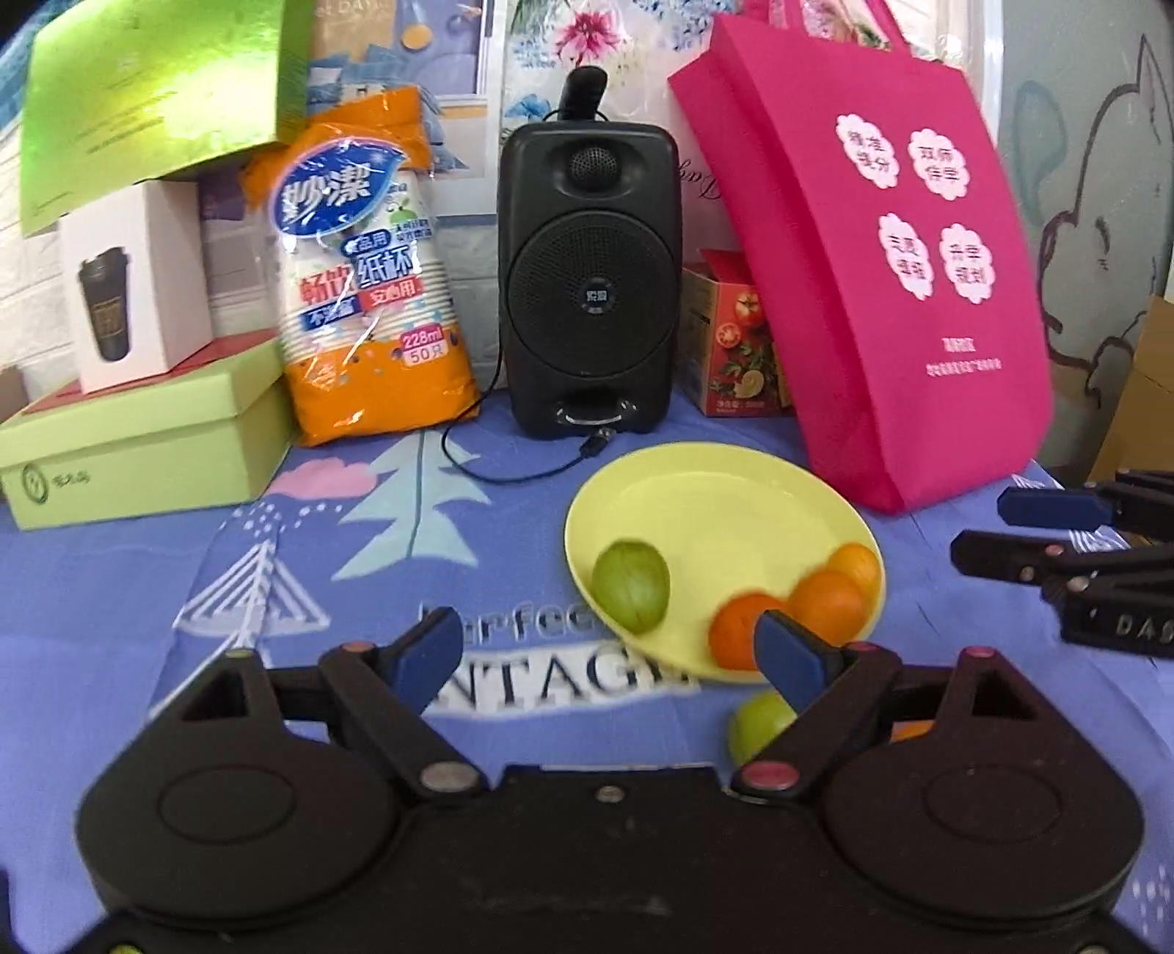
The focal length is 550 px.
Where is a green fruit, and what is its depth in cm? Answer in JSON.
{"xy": [632, 585], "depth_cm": 25.3}
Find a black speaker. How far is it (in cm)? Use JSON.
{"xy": [588, 279], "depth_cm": 34.8}
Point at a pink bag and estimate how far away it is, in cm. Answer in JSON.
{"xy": [881, 257], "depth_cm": 33.5}
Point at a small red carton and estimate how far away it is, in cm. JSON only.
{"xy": [734, 353], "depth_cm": 41.4}
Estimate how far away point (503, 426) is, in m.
0.422
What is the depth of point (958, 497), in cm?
37.0
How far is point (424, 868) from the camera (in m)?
0.042
